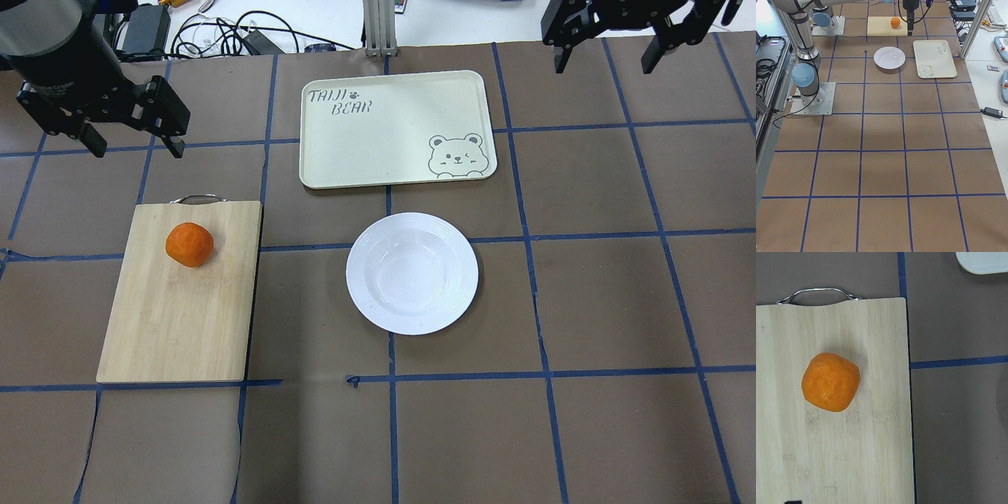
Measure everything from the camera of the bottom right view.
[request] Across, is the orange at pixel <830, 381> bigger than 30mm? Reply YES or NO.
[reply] YES.
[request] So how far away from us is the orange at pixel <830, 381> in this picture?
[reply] Roughly 40.7cm.
